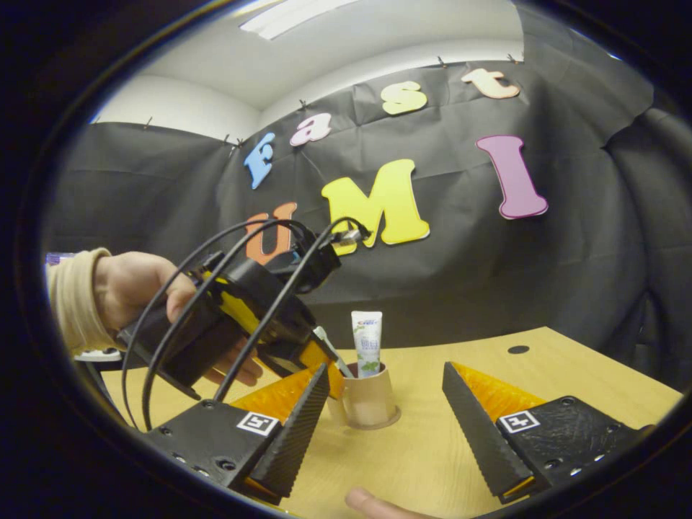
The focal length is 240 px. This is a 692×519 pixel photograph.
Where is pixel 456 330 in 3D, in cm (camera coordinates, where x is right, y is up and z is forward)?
(29.1, -21.9, 53.9)

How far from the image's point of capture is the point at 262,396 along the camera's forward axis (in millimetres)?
94

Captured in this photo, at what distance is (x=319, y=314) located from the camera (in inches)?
29.09

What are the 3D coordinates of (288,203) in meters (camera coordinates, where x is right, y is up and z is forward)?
(-0.252, 0.269, 0.945)

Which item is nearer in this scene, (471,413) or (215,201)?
(471,413)

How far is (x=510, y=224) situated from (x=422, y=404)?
508 mm

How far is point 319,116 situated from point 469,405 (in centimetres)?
127.9

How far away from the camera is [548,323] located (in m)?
0.404

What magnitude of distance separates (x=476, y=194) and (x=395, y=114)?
0.536 meters

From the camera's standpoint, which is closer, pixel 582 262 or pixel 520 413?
pixel 520 413

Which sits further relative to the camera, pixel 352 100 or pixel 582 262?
pixel 352 100

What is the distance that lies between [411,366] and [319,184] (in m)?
0.781

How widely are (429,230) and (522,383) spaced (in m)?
0.488

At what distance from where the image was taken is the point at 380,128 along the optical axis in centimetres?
76.3

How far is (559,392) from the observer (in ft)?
0.539

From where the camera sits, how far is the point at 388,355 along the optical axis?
57.8cm

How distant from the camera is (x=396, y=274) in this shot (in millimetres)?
633

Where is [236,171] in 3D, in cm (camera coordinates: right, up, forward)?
(-70.7, 60.6, 121.9)

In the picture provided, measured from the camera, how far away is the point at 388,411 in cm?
25.9

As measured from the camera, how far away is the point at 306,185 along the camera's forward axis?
2.981 ft

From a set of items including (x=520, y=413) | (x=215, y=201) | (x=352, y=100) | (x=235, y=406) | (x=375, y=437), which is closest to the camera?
(x=520, y=413)

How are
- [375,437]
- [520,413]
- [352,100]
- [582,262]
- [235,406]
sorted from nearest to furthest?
[520,413] < [235,406] < [375,437] < [582,262] < [352,100]

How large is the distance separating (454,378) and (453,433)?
202mm
